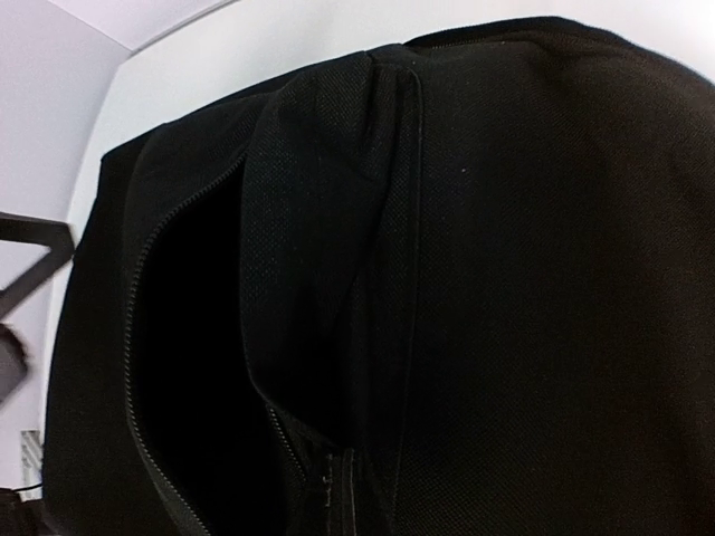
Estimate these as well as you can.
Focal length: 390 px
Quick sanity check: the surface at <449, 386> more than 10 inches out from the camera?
no

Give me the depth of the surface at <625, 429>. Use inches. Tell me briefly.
Around 3.8 inches.

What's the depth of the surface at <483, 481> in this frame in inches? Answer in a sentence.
Its depth is about 4.1 inches.

